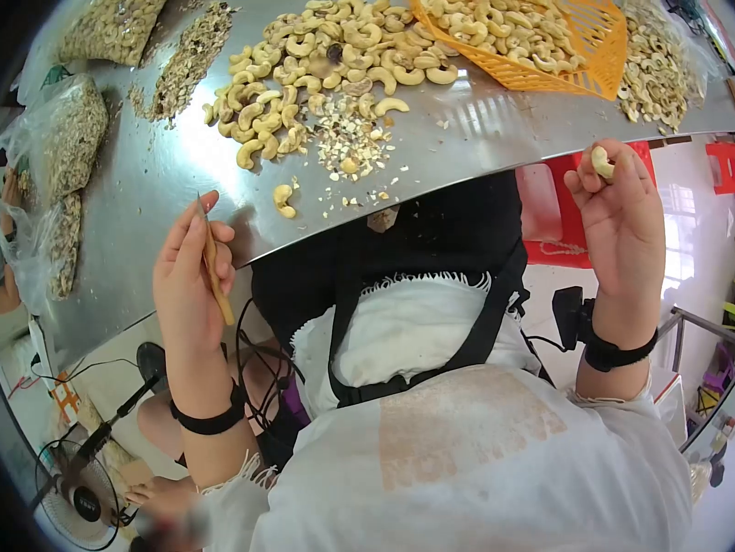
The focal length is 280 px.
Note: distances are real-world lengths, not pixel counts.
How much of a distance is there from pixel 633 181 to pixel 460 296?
226 millimetres

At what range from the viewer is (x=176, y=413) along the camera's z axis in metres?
0.196

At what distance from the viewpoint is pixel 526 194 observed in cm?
76.2

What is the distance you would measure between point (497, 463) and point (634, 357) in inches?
6.05

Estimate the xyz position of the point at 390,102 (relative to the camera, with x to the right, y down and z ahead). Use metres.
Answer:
(0.016, -0.143, 0.202)

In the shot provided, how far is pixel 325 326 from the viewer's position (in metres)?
0.339

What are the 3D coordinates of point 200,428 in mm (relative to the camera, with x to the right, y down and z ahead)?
(-162, 142, 205)

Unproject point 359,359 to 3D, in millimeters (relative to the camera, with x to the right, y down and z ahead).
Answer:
(-9, 81, 267)

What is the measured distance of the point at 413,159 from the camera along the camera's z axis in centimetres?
21.4

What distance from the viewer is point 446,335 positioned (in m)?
0.255

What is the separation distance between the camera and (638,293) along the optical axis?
119 millimetres

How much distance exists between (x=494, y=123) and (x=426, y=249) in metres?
0.194

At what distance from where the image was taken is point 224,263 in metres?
0.208

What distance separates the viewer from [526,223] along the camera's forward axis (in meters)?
0.803

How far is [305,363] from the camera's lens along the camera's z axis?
0.342 meters
